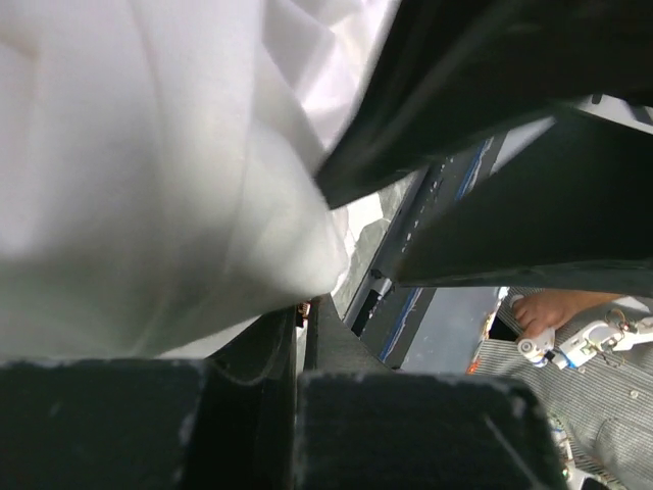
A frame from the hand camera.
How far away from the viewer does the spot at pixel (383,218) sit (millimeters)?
About 292 millimeters.

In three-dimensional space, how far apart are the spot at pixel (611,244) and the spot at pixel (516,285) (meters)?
About 0.029 meters.

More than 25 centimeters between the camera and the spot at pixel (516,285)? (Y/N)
N

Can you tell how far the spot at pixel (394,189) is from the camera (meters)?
Approximately 0.292 meters.

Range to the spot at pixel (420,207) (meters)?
It's about 0.338 meters away.

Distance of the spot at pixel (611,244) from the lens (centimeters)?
Depth: 8.5 centimeters.

